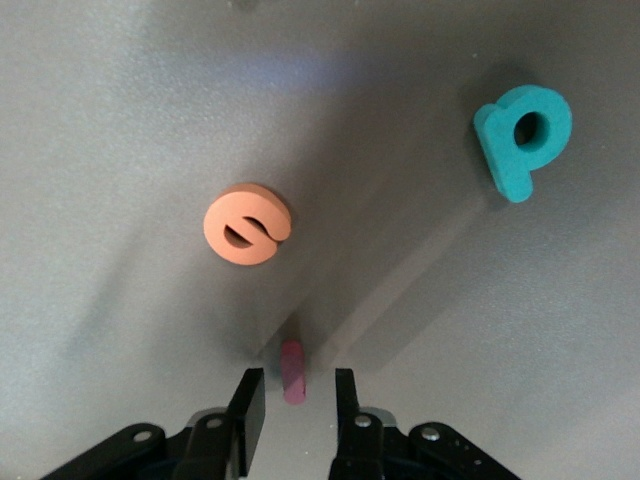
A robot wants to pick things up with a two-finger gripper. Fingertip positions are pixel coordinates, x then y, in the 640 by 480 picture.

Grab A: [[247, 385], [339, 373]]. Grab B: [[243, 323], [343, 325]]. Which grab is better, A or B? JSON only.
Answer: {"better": "A", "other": "misses"}

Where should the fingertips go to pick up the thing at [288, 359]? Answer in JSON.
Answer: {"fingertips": [[246, 371], [340, 370]]}

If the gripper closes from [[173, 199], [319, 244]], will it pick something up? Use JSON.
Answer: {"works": true}

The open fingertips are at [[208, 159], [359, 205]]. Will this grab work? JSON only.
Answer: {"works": false, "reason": "slips"}

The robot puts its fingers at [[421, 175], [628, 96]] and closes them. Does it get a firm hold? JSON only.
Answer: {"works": true}

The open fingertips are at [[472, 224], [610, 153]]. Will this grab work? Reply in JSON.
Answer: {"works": false, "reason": "slips"}

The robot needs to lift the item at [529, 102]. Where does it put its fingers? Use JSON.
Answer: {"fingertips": [[453, 176], [600, 102]]}

